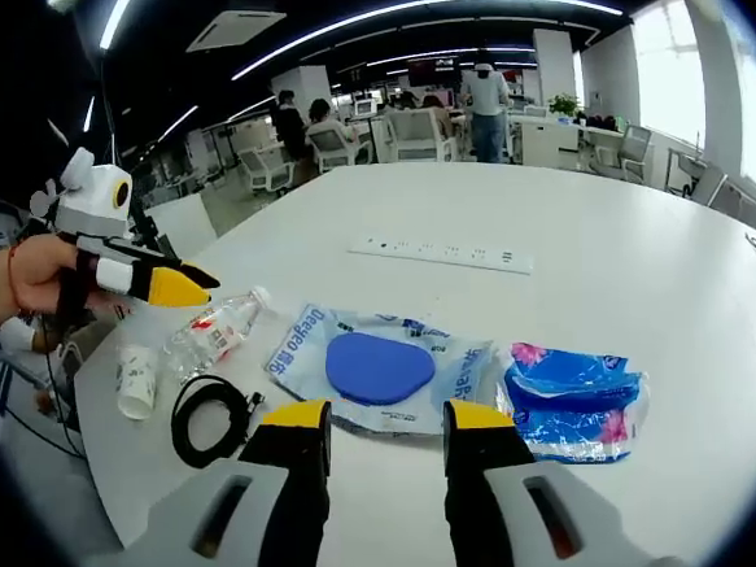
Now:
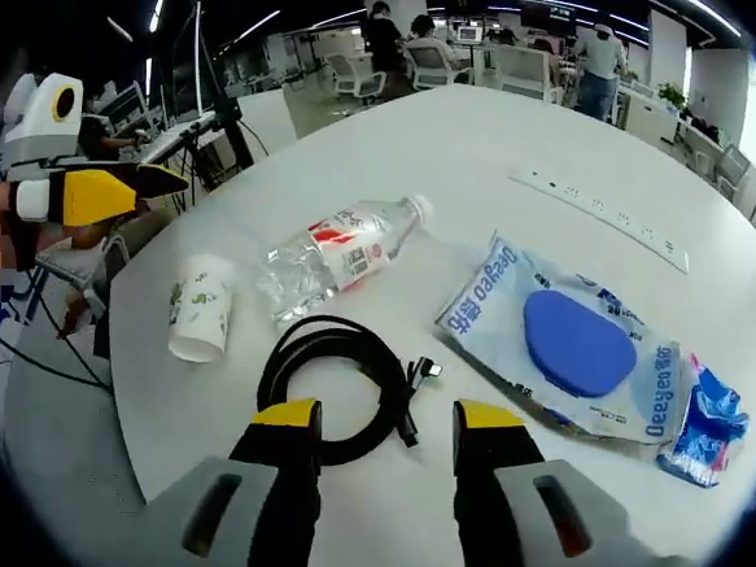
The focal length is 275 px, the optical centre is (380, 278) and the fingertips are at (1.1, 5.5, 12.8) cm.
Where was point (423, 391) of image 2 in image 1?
[259, 414]
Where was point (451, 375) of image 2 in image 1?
[277, 402]
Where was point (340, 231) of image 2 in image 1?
[205, 321]
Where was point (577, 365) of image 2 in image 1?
[370, 383]
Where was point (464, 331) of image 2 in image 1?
[281, 372]
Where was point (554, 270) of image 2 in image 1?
[355, 316]
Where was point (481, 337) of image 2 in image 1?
[293, 376]
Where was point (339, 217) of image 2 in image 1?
[206, 311]
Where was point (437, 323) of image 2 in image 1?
[265, 370]
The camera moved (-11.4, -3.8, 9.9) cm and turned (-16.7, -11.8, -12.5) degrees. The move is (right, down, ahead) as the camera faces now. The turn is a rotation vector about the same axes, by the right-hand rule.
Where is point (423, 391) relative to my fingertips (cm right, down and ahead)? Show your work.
Match in image 1: (259, 414)
Lens distortion: too large to triangulate
Depth by eye ≈ 17.4 cm
Right of the camera ≈ 2.9 cm
Down from the camera ≈ 7.7 cm
From the fingertips = (right, down, depth) - fingertips = (2.9, 7.7, 17.4) - (1.1, 5.5, 12.8) = (1.8, 2.2, 4.6) cm
If I closed now, would that point be between the fingertips? no
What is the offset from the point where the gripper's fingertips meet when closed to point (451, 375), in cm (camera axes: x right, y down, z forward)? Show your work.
Match in image 1: (277, 402)
Lens distortion: too large to triangulate
Depth by eye ≈ 17.8 cm
Right of the camera ≈ 4.9 cm
Down from the camera ≈ 6.7 cm
From the fingertips = (right, down, depth) - fingertips = (4.9, 6.7, 17.8) - (1.1, 5.5, 12.8) = (3.8, 1.2, 5.0) cm
If I closed now, would that point be between the fingertips? no
